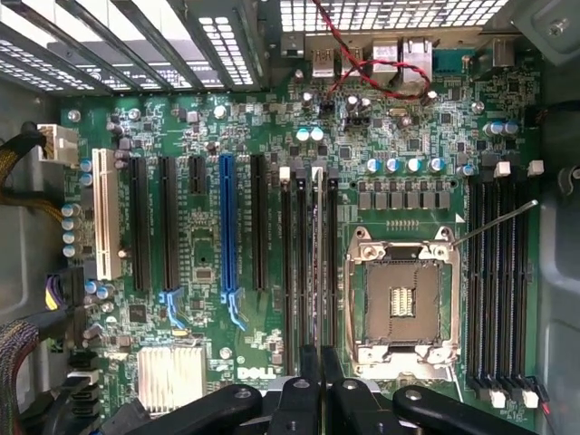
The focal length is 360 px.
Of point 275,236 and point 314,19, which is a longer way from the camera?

point 275,236

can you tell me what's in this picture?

a black gripper reaches in over a green circuit board inside an open metal computer case, with slots, a processor socket and some cables around it.

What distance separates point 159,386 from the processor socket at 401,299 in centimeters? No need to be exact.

17

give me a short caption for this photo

gripper over an open computer's motherboard

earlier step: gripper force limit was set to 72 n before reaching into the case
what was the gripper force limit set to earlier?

72 n

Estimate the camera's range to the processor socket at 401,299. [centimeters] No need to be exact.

24

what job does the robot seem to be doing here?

it seems to be working on the inside of a computer, maybe fitting or removing a part on the board.

